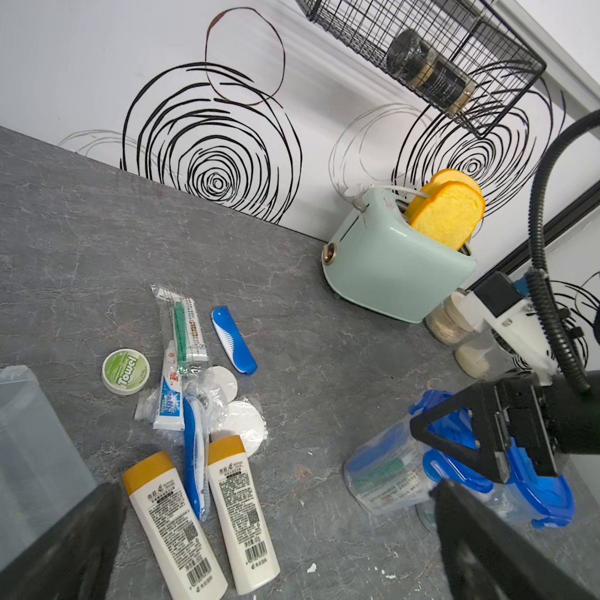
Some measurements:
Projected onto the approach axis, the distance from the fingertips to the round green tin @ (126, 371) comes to 21.9 centimetres.
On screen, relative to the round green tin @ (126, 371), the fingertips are lower.
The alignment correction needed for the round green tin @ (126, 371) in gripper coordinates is 15.5 centimetres left and 12.8 centimetres down.
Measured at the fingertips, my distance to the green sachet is 31.9 centimetres.
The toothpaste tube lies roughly 26.7 centimetres from the fingertips.
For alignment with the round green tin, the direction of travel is left.
